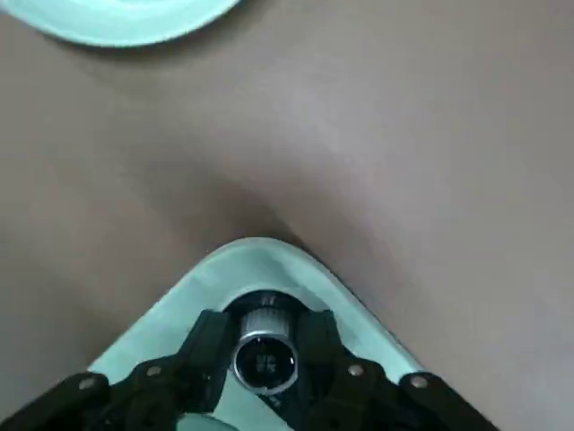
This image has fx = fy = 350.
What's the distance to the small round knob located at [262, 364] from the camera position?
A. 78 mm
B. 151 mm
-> B
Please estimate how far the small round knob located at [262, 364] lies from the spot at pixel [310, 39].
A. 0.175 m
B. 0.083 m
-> A
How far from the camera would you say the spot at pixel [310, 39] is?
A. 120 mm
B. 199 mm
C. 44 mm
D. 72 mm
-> B
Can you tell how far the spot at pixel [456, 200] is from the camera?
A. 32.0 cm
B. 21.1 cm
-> B
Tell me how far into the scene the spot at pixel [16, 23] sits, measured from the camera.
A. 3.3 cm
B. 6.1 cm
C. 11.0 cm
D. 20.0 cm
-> D
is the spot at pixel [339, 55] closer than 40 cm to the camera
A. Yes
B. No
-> A
